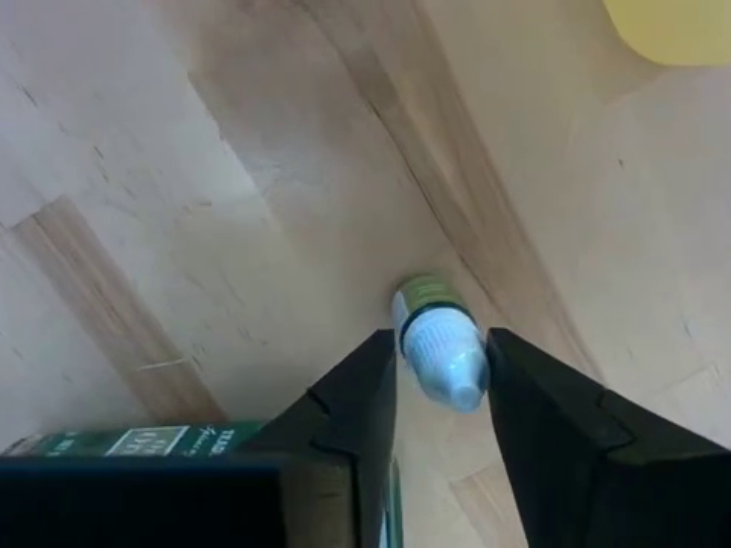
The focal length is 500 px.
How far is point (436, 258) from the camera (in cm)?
13.4
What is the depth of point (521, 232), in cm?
13.4
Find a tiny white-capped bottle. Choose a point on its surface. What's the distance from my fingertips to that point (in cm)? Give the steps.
Where the fingertips would meet: pixel (450, 356), depth ≈ 10.9 cm
Tiny white-capped bottle: pixel (439, 335), depth ≈ 10.1 cm
Ahead = object depth − fingertip depth = 10.1 − 10.9 = -0.8 cm
Right of the fingertips ≈ -0.3 cm
Down from the fingertips ≈ -0.6 cm
Distance = √(ahead² + right² + down²) = √((-0.8)² + (-0.3)² + (-0.6)²) = 1.0 cm
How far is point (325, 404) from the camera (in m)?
0.07
